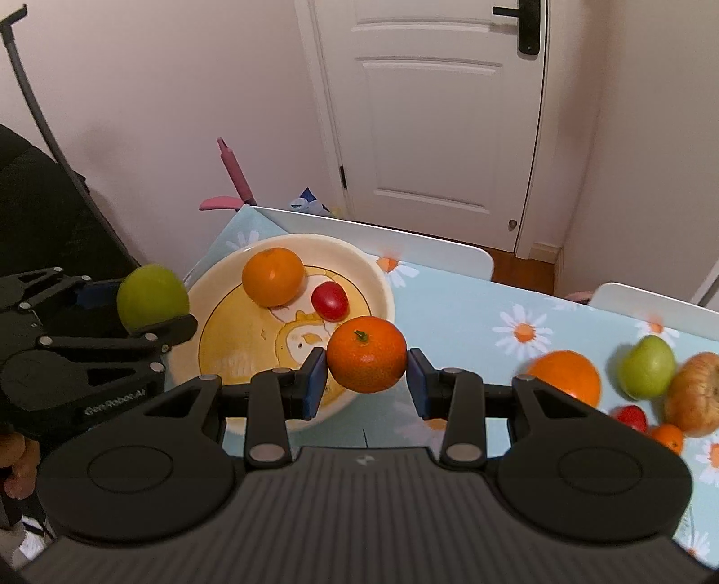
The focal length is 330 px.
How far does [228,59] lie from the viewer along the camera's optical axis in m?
0.74

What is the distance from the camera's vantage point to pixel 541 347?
0.823ft

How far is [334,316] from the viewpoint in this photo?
0.28 m

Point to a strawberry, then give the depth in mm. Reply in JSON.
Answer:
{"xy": [632, 417], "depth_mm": 172}

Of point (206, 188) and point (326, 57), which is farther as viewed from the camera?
point (326, 57)

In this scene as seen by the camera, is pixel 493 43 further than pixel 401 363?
Yes

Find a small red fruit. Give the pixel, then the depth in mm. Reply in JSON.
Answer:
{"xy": [330, 301], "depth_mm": 279}

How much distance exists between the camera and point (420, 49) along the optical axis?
880 millimetres

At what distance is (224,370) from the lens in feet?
0.87

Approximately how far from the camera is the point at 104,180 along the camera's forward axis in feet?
1.74

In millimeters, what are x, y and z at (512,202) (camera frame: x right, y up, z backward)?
(566, 279, -1159)

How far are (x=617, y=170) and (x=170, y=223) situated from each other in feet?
3.68

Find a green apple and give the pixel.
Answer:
[647, 365]

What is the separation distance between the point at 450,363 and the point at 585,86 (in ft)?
3.27

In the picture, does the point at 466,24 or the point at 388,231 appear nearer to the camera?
the point at 388,231

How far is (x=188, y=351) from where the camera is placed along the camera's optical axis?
0.27 meters

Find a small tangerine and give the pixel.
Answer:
(667, 437)

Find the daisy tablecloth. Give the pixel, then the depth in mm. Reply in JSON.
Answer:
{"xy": [463, 310], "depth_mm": 288}

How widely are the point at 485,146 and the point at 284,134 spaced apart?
0.70 meters

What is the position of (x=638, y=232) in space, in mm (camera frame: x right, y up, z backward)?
(528, 83, -478)

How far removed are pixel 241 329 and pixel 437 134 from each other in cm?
104.0

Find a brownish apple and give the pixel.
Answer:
(694, 392)

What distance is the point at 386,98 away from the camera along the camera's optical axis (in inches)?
41.87
